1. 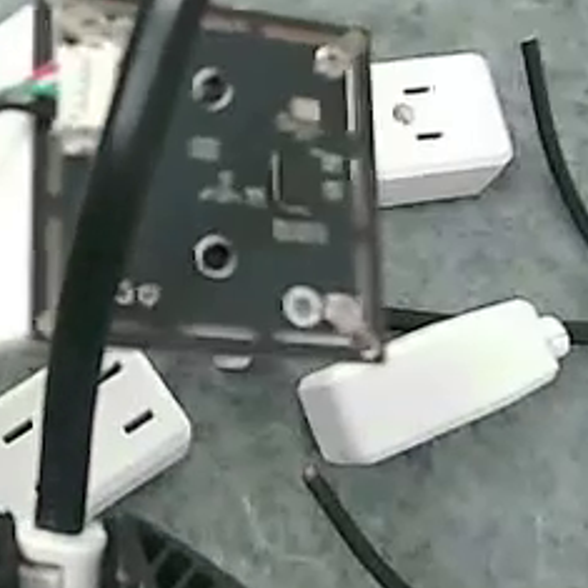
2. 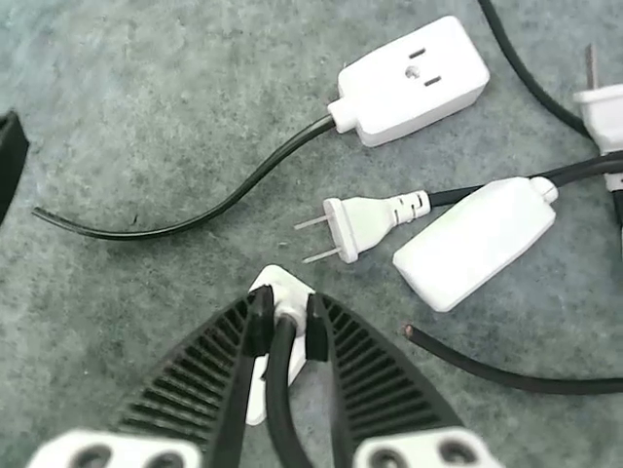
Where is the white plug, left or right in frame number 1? Right
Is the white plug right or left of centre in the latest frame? Right
